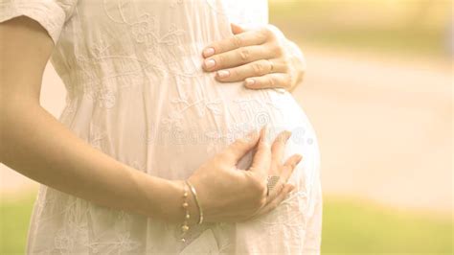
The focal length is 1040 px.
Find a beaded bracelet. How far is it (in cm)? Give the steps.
Pixel: (186, 214)
Endpoints: (184, 242), (185, 184)
Size in the image = sqrt((185 - 184)^2 + (242 - 184)^2) = 58 px
Real size: about 7.5 cm
Distance from the camera = focal length * real size / size in the image = 1040 * 7.5 / 58 = 134.5 cm
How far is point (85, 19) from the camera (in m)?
1.363
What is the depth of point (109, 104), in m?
1.392
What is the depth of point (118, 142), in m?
1.382
